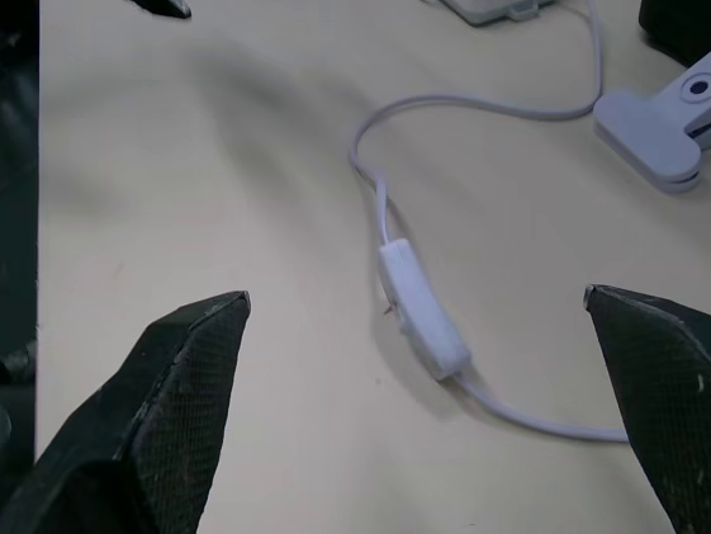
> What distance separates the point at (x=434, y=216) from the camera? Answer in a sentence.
It's roughly 26.6 centimeters from the lens.
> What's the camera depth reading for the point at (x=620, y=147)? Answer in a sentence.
That's 27.7 centimeters.
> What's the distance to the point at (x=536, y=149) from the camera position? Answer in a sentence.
The point at (x=536, y=149) sits about 28.9 centimeters away.
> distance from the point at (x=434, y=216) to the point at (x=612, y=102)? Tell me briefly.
Around 13.6 centimeters.
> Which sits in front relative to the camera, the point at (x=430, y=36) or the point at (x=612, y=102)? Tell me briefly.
Should be the point at (x=612, y=102).
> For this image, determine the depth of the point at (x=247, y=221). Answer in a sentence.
It's about 27.8 centimeters away.
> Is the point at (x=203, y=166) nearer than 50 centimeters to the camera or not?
Yep
